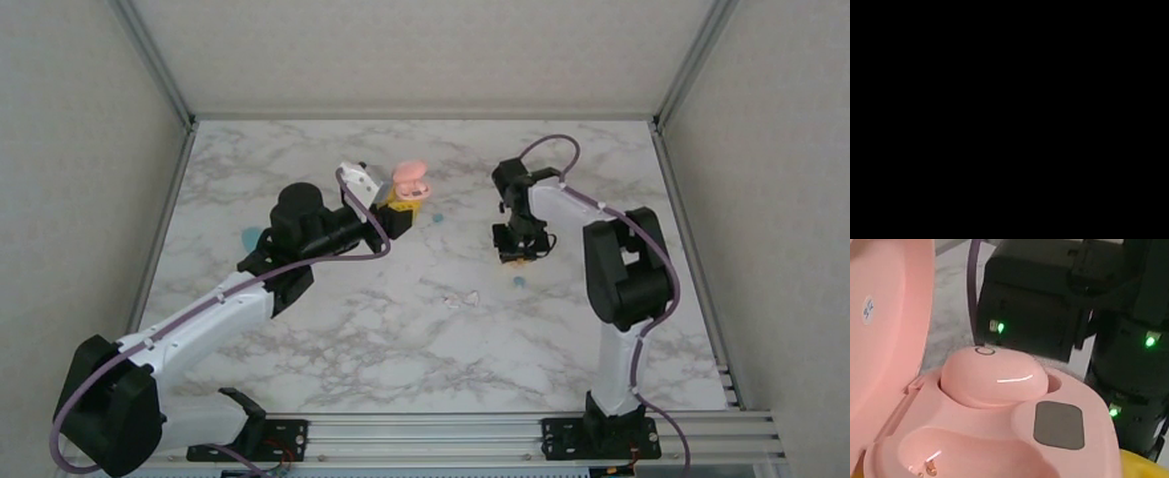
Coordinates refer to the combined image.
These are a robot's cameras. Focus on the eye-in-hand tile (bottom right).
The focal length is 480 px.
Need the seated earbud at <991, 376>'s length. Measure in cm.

2.1 centimeters

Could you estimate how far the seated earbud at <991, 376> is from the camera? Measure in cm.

9.3 centimeters

